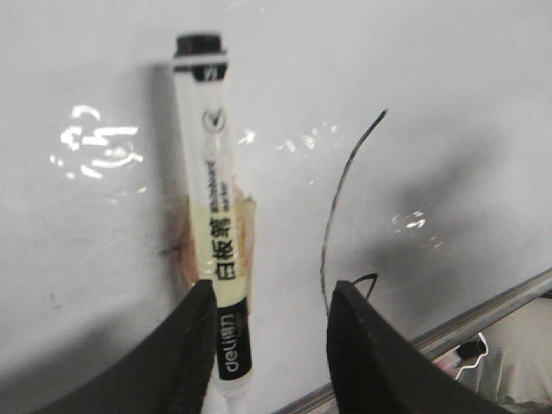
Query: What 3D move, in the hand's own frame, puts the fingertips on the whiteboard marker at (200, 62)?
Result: left: 2.0 centimetres, up: 6.3 centimetres and forward: 2.4 centimetres
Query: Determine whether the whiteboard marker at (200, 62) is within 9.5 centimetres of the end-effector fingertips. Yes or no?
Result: yes
